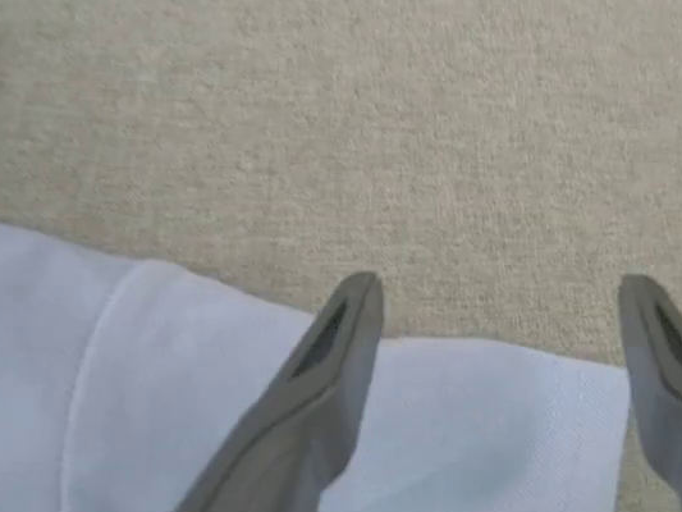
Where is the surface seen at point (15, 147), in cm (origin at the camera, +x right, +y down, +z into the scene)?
(-8.5, -3.0, 19.2)

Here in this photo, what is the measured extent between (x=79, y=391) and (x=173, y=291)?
2.8cm

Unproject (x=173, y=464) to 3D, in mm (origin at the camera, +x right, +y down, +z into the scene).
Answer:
(-36, 46, 157)

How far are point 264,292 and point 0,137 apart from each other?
3.32 inches

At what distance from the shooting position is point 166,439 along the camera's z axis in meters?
0.158

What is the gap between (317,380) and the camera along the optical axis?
89 mm

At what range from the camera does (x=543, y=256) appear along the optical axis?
7.05 inches

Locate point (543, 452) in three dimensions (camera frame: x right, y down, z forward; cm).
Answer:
(4.8, 4.8, 15.1)

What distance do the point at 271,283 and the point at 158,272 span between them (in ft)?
0.088

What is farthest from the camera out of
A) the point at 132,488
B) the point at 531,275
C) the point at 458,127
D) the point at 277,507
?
the point at 458,127

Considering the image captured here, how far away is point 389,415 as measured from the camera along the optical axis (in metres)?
0.152

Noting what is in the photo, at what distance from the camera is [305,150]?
19.2 cm

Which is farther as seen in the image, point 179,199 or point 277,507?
point 179,199

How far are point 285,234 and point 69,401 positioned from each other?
0.202ft

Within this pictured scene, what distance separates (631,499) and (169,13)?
200mm

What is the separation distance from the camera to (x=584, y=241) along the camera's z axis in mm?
182

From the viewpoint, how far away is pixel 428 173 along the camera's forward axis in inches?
7.49

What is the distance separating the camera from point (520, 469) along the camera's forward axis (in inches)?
5.90

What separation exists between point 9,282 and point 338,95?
0.099 metres

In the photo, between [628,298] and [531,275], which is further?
[531,275]

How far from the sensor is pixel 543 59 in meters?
0.213

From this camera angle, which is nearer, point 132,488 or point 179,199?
point 132,488

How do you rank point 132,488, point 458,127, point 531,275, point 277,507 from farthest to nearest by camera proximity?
1. point 458,127
2. point 531,275
3. point 132,488
4. point 277,507
